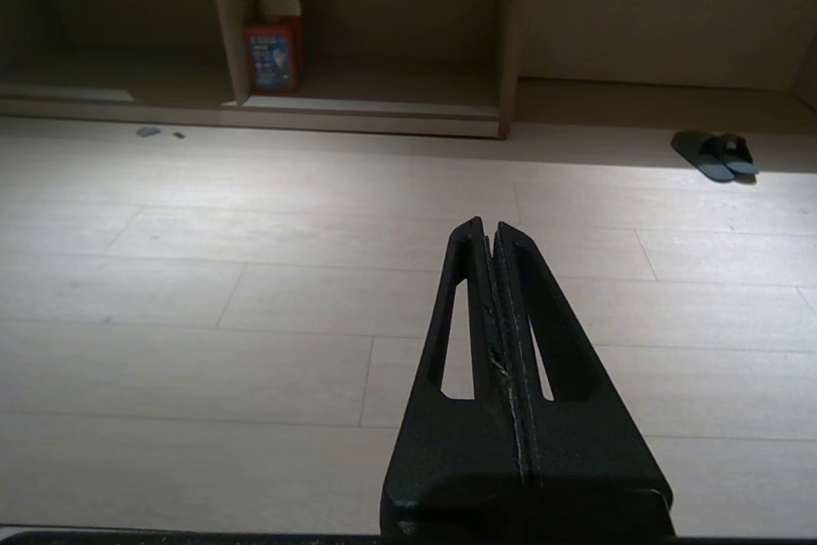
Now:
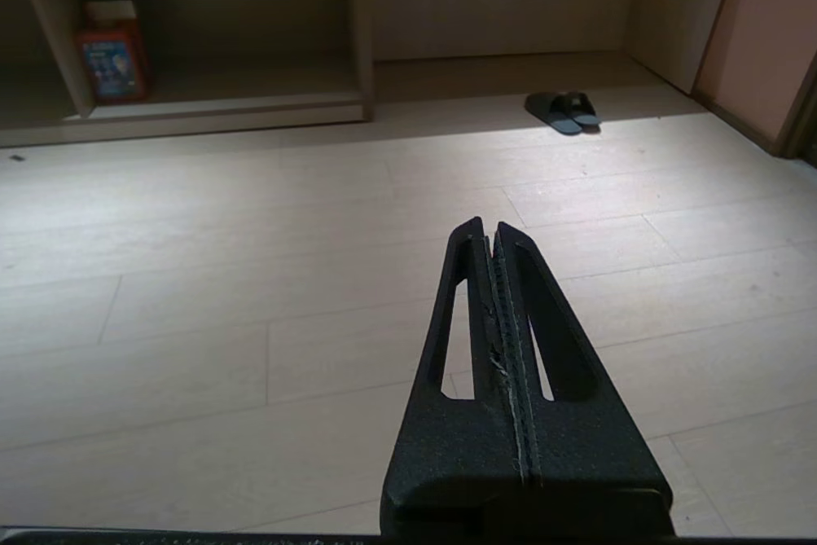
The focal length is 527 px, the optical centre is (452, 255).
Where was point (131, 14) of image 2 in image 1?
[296, 12]
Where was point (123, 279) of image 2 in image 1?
[247, 266]
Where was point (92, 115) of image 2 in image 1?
[247, 103]
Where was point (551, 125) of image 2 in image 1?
[699, 168]
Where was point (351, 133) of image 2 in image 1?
[483, 149]
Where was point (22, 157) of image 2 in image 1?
[183, 135]
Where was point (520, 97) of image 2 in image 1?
[669, 133]
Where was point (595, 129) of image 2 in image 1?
[750, 180]
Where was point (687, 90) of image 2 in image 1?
out of view
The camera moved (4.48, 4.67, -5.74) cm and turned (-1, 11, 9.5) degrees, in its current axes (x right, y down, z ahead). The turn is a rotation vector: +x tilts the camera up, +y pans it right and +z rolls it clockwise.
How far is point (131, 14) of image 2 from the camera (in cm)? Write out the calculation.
Match in image 1: (296, 12)
Lens distortion: small
With the camera's turn undone = (296, 12) rotated by (1, -11, -9.5) degrees = (132, 19)
Disparity in y = 19 - 14 = 5 px, too small to triangulate
Depth ≈ 154.5 cm
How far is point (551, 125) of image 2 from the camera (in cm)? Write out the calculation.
Match in image 1: (699, 168)
Lens distortion: small
With the camera's turn undone = (699, 168) rotated by (1, -11, -9.5) degrees = (569, 135)
Disparity in x = 569 - 551 = 18 px
Pixels from centre = 569 - 452 = 117 px
Depth = (focal length × move right - pixels from centre × move ahead) / disparity = (527 × 4.48 - 117 × (-5.74)) / 18 = (2360.96 - (-671.58)) / 18 = 3032.54 / 18 = 168.5 cm
